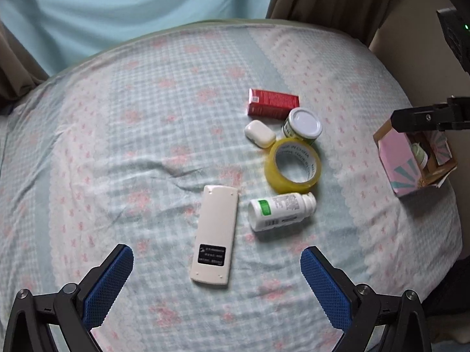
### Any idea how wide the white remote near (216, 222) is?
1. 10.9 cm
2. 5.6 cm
2

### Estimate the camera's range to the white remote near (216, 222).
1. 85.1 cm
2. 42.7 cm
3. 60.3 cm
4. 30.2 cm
4

